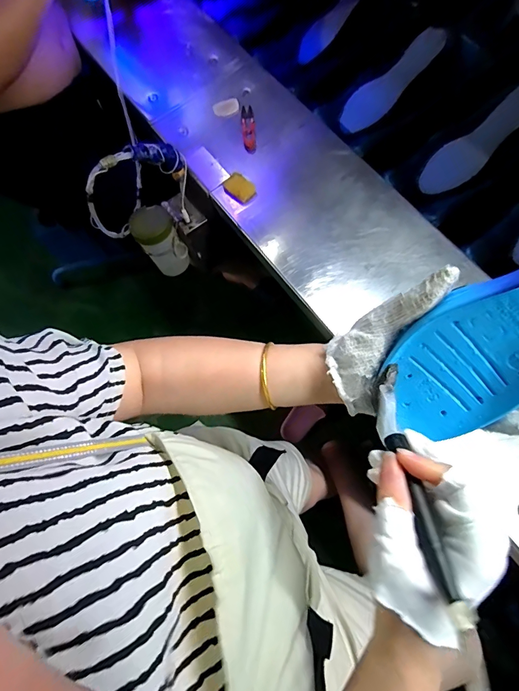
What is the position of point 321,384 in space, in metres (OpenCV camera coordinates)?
(0.052, 0.033, 0.329)

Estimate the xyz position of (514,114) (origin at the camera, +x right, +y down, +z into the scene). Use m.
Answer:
(0.409, -0.371, 0.626)

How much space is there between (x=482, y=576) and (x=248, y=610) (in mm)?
132

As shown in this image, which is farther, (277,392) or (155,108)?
(155,108)

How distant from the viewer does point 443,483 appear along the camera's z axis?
233 mm

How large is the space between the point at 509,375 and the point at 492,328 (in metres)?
0.04

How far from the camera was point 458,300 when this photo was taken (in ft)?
0.82

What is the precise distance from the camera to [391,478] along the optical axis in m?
0.25

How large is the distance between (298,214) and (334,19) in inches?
18.20

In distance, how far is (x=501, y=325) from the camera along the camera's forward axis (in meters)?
0.25

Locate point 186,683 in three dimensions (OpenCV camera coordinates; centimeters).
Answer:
(-3.8, 17.6, 20.3)

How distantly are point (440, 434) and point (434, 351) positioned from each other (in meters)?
0.07

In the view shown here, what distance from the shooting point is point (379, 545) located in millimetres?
226

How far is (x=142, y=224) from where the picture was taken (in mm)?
703

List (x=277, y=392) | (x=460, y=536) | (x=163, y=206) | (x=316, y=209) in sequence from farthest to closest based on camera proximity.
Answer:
(x=163, y=206) > (x=316, y=209) > (x=277, y=392) > (x=460, y=536)

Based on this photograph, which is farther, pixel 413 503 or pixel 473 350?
pixel 473 350

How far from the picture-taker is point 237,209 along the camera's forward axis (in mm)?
652

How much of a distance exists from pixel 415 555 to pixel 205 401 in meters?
0.21

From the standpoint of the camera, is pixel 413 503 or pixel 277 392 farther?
pixel 277 392

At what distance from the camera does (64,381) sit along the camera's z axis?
0.858 feet

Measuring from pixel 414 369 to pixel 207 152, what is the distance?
0.56 meters

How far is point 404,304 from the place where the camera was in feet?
0.89

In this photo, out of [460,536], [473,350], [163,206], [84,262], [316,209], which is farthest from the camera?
[84,262]
